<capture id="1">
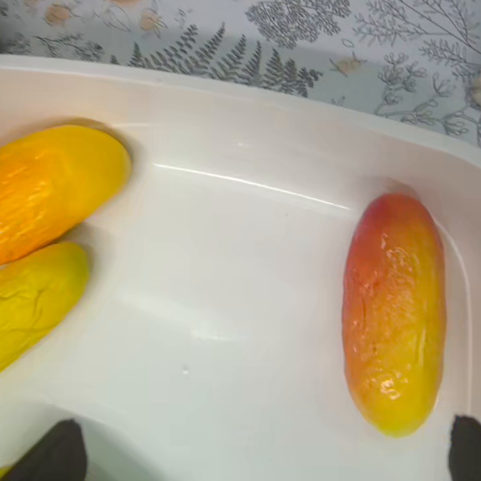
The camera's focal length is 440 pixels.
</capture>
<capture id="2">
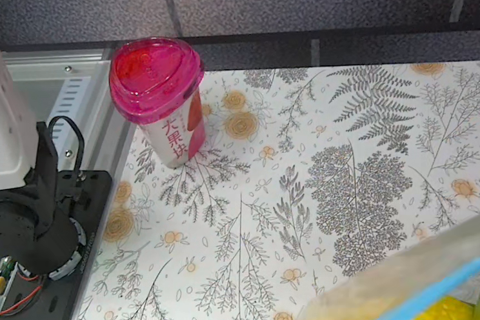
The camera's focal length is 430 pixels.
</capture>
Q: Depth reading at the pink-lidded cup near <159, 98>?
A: About 41.0 cm.
